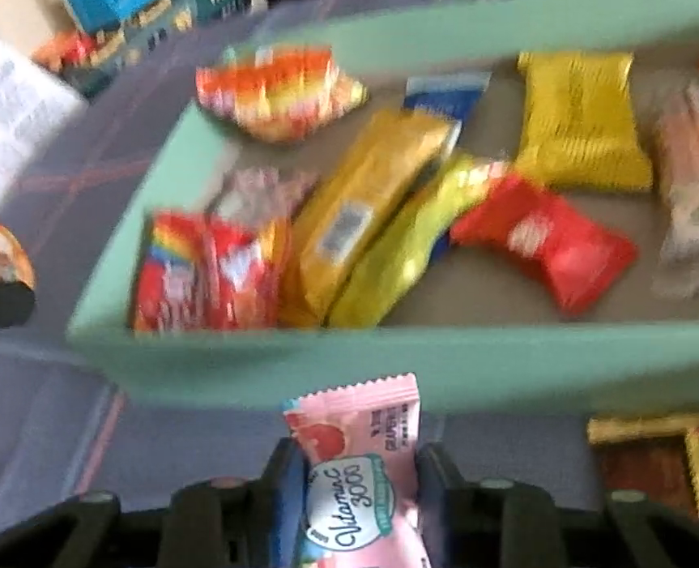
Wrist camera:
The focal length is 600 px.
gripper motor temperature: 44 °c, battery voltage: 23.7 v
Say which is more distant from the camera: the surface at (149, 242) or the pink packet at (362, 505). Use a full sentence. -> Given the surface at (149, 242) and the pink packet at (362, 505), the farther one from the lens is the surface at (149, 242).
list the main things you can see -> wrapped sweets, green tray, pink packet, black gripper, paper
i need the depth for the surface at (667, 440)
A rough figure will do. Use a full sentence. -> Seen from the camera, the surface at (667, 440) lies at a depth of 19cm.
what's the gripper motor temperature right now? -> the gripper motor is at 44 °c.
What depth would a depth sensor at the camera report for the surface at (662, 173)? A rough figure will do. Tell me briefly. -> Measured from the camera, the surface at (662, 173) is 25cm away.
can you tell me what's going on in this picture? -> a black gripper is holding a pink vitamin c 3000 packet in front of a light green tray of colorful wrapped sweets.
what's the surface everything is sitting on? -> a dark blue plaid cloth
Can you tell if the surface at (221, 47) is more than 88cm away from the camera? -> No
